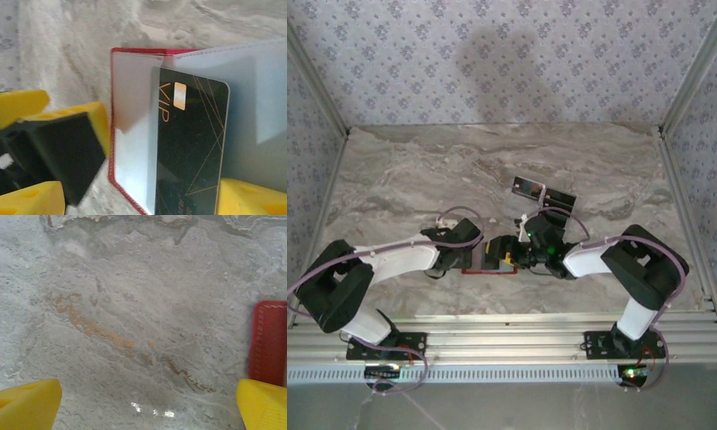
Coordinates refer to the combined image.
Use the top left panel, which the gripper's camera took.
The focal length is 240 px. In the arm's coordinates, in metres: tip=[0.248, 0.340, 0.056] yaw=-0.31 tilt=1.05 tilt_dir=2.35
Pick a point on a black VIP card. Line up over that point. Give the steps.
Black VIP card: pixel (191, 155)
Spot straight below the gripper: (187, 178)
Offset right in the picture ≈ 0.004 m
Offset up in the picture ≈ 0.011 m
Picture right, in the arm's axes = (cos(yaw), sin(yaw)) = (cos(-0.31), sin(-0.31)) = (0.952, -0.305)
Picture up, in the arm's axes = (-sin(yaw), cos(yaw)) = (0.305, 0.952)
Move = offset right * picture right + offset up * picture up = 0.004 * (0.952, -0.305) + 0.011 * (0.305, 0.952) = (0.007, 0.009) m
Target = tip + move = (0.248, 0.340) + (0.007, 0.009) = (0.255, 0.349) m
Distance to move = sqrt(0.007^2 + 0.009^2) = 0.011 m
Lined up to begin with (within 0.02 m)? 0.011 < 0.02, so yes
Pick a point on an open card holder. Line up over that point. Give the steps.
Open card holder: pixel (273, 93)
Spot straight below the gripper: (187, 178)
Offset right in the picture ≈ 0.033 m
Offset up in the picture ≈ 0.037 m
Picture right, in the arm's axes = (cos(yaw), sin(yaw)) = (cos(-0.31), sin(-0.31)) = (0.952, -0.305)
Picture up, in the arm's axes = (-sin(yaw), cos(yaw)) = (0.305, 0.952)
Move = offset right * picture right + offset up * picture up = 0.033 * (0.952, -0.305) + 0.037 * (0.305, 0.952) = (0.043, 0.025) m
Target = tip + move = (0.248, 0.340) + (0.043, 0.025) = (0.291, 0.365) m
Distance to move = sqrt(0.043^2 + 0.025^2) = 0.050 m
Lined up to begin with (within 0.02 m)? 0.050 >= 0.02, so no
